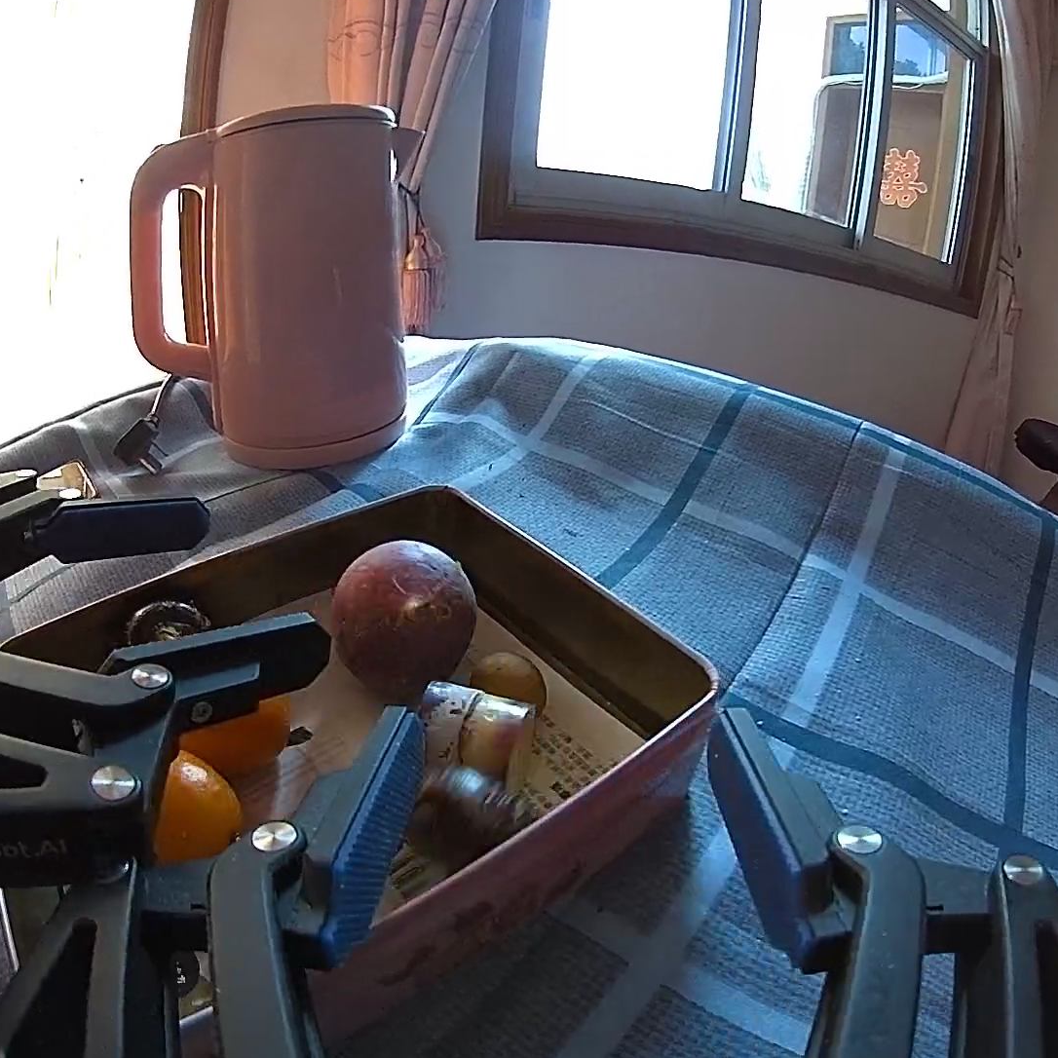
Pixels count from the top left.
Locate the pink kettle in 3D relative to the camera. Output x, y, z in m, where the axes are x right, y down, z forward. (-0.157, -0.125, 0.324)
